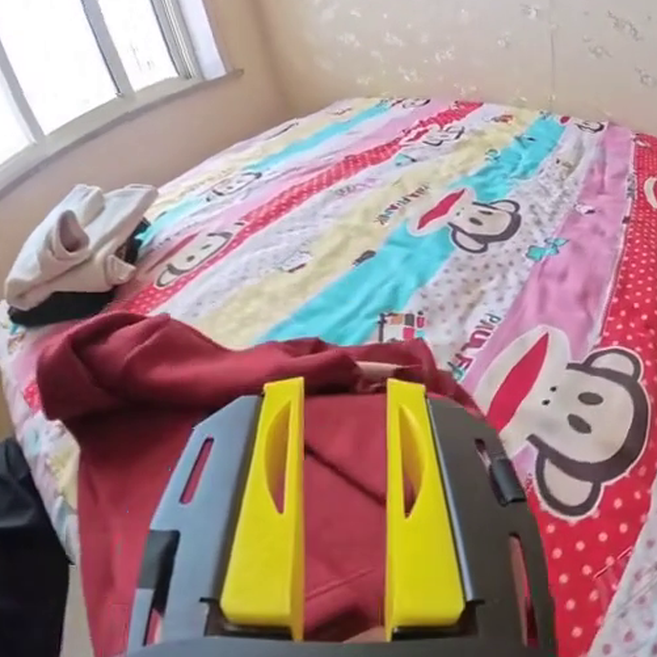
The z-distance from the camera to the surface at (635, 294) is 39.9 centimetres.
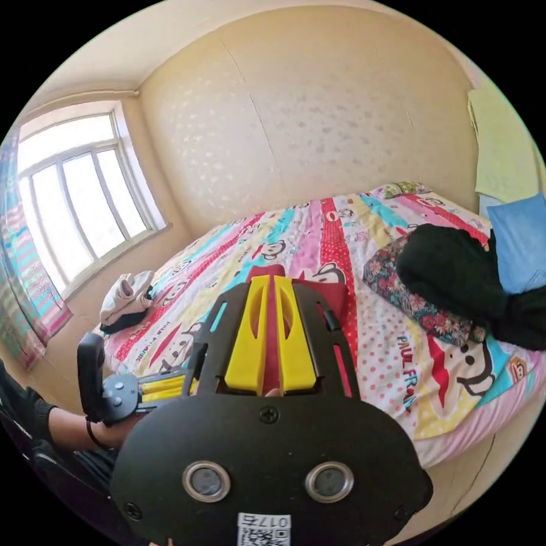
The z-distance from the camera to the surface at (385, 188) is 113.2 centimetres.
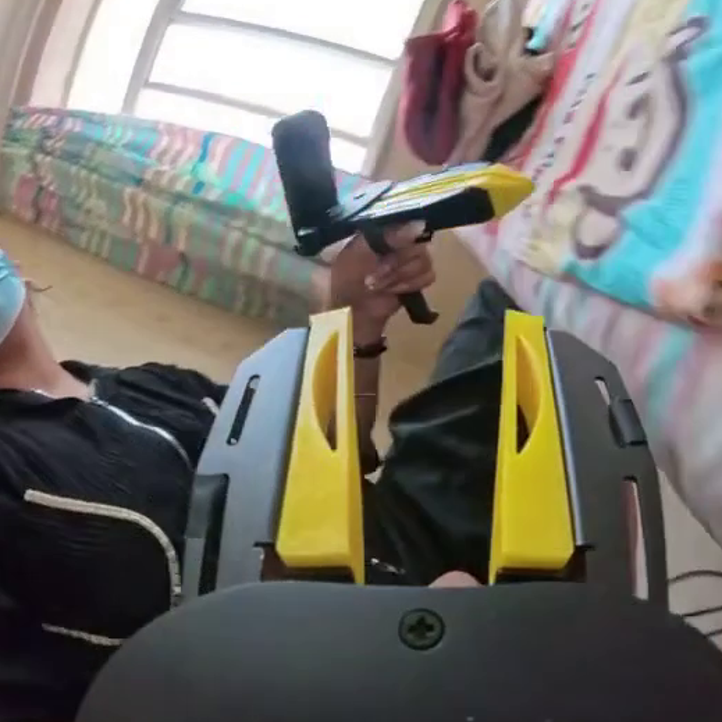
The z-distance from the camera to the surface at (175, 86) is 160.1 centimetres.
